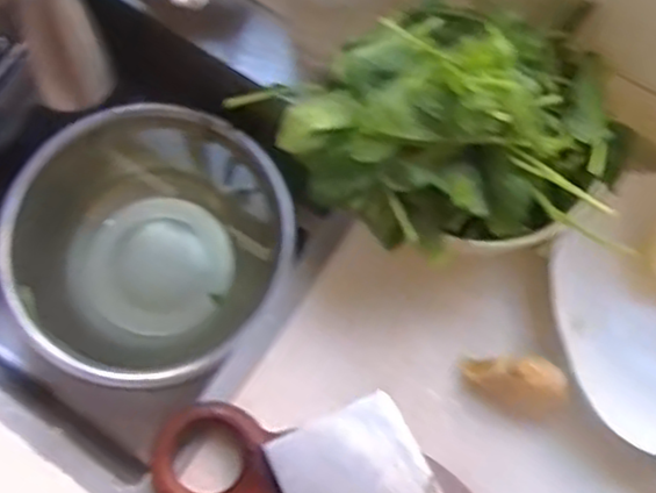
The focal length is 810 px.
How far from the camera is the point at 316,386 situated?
2.267 ft

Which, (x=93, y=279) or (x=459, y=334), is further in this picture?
(x=93, y=279)

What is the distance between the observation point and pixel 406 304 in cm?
70.7

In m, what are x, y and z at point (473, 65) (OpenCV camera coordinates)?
(0.101, -0.126, 0.576)

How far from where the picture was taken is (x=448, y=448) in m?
0.673

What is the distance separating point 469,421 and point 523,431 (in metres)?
0.044

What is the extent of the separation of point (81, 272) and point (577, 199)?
537 millimetres

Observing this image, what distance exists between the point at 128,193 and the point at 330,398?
357 mm

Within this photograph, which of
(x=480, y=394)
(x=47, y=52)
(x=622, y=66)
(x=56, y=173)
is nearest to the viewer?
(x=47, y=52)

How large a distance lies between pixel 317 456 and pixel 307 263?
186mm

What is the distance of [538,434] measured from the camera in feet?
2.209

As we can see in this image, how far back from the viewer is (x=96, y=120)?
848 mm

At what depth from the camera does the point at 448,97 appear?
22.41 inches

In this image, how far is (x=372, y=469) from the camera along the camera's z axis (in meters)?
0.630

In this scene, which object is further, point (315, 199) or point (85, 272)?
point (85, 272)

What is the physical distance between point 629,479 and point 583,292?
0.502 ft

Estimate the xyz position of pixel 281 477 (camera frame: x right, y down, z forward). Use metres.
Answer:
(-0.036, 0.177, 0.621)

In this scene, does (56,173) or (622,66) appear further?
(56,173)

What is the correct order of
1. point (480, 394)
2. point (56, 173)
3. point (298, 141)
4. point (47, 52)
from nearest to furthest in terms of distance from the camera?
point (47, 52)
point (298, 141)
point (480, 394)
point (56, 173)

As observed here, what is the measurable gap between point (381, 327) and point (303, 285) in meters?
0.082

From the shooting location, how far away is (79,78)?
1.740 ft

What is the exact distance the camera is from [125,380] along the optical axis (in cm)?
76.6

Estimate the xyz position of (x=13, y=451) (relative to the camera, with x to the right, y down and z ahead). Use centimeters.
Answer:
(-26.2, 17.1, 66.0)
